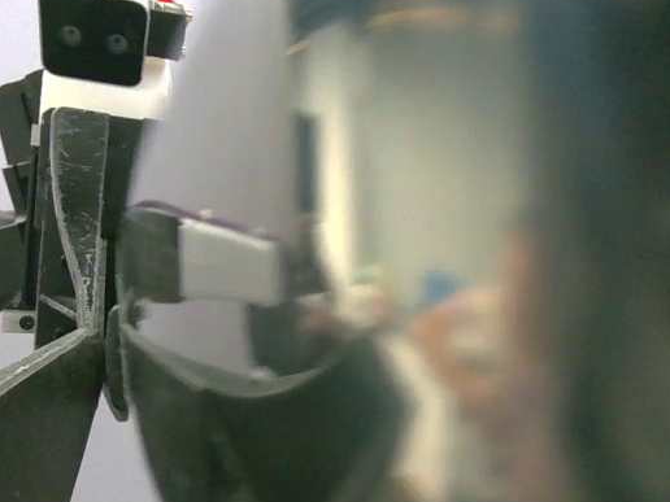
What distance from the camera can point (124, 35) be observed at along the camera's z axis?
0.230 meters

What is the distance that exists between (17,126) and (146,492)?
1.910 feet

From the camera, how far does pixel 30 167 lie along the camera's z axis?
28.9 cm

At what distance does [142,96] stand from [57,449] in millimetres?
177

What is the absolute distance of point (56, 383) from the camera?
0.373 feet

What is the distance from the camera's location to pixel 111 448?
27.76 inches

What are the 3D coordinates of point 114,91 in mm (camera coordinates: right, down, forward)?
(-98, -71, 244)

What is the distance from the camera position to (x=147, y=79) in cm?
24.9

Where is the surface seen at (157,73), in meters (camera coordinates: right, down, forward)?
(-0.081, -0.081, 0.252)

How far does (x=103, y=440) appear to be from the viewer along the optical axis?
27.55 inches

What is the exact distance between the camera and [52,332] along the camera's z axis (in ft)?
0.710

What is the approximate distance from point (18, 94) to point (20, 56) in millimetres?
390

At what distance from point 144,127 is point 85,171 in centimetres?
3.6

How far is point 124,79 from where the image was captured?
0.242 m

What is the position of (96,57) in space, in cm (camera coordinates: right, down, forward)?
(-10.1, -8.2, 23.4)

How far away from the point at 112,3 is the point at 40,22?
0.030 m

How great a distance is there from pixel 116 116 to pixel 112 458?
0.600 metres

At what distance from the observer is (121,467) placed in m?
0.712
